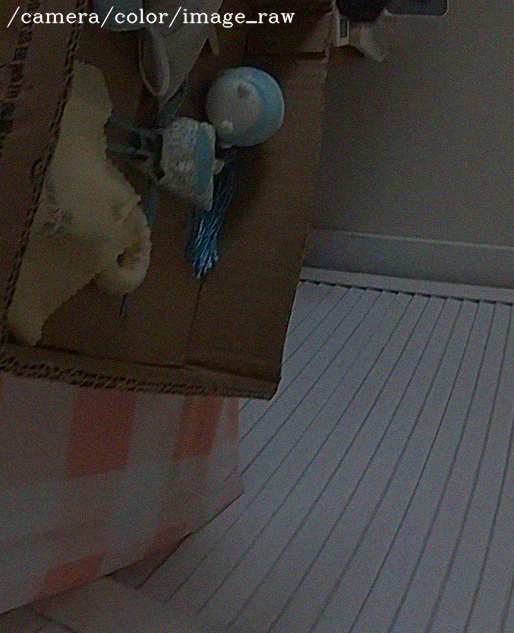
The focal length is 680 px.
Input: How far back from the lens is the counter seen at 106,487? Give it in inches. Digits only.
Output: 15.1
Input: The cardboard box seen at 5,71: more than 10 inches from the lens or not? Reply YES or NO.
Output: NO
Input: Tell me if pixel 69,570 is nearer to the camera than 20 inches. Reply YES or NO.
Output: YES
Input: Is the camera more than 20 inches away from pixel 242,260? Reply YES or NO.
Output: NO
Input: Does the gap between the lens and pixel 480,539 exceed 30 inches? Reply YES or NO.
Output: NO
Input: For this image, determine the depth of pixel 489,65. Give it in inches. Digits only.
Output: 36.3
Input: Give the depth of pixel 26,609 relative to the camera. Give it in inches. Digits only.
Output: 15.4
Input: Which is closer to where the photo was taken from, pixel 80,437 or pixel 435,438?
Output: pixel 80,437
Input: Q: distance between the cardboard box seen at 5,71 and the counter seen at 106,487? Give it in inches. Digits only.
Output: 10.3
